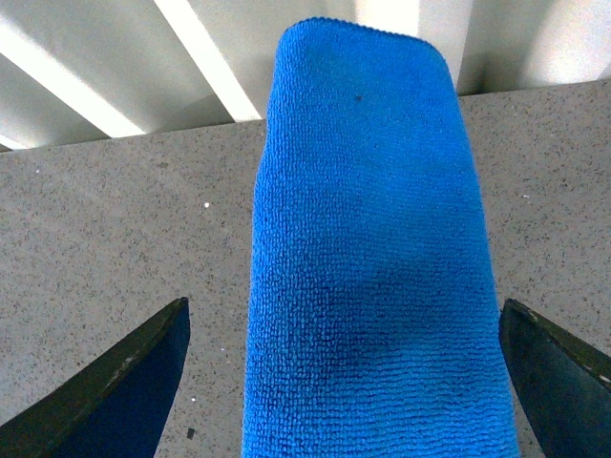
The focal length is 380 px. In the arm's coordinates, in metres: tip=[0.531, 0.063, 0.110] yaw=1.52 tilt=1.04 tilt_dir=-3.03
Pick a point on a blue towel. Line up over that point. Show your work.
Blue towel: at (374, 358)
Where the gripper would land: (355, 344)
Offset right in the picture: about 0.006 m
Offset up in the picture: about -0.004 m
Picture right, in the arm's axes = (cos(yaw), sin(yaw)) = (cos(1.52), sin(1.52)) = (0.051, 0.999)
Picture up, in the arm's axes = (-sin(yaw), cos(yaw)) = (-0.999, 0.051)
Move = offset right * picture right + offset up * picture up = 0.006 * (0.051, 0.999) + (-0.004) * (-0.999, 0.051) = (0.004, 0.006) m
Target = tip + move = (0.531, 0.063) + (0.004, 0.006) = (0.535, 0.069) m
Length of the move = sqrt(0.004^2 + 0.006^2) = 0.007 m
Already lined up (within 0.02 m)? 0.007 < 0.02, so yes
